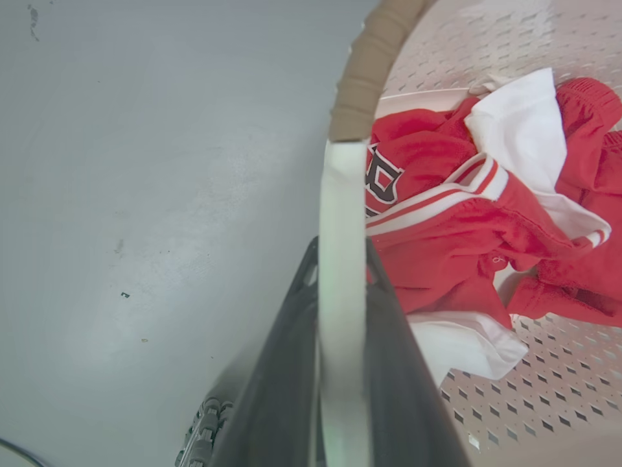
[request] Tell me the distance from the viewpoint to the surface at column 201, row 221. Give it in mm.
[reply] 266 millimetres
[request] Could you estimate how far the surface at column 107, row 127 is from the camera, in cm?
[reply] 25.3 centimetres
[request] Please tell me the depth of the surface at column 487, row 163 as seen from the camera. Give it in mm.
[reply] 182 millimetres
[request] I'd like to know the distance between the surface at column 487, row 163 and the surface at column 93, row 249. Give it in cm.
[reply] 29.2 centimetres
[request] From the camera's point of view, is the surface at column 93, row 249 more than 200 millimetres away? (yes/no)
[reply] yes
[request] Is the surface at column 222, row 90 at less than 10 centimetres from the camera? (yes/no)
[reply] no
